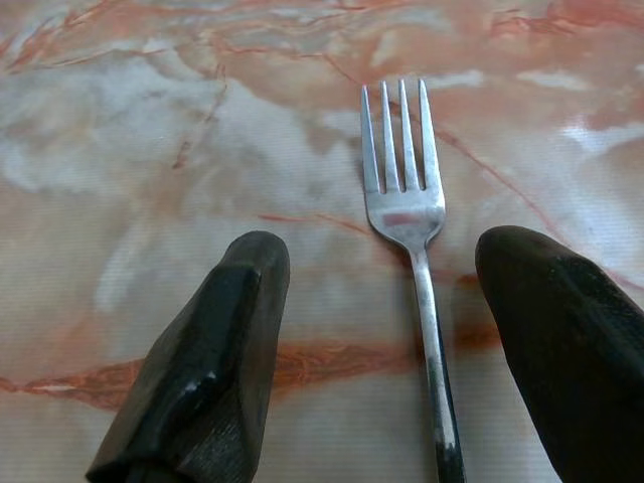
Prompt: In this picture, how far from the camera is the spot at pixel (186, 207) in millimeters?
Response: It's roughly 137 mm from the lens.

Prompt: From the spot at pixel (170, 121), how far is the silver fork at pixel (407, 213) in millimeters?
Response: Close to 102 mm.

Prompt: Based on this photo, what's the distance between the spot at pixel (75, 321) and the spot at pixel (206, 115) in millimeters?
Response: Around 88 mm, point to point.

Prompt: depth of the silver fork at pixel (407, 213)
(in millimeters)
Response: About 123 mm.

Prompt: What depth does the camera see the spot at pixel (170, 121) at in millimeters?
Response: Looks like 159 mm.

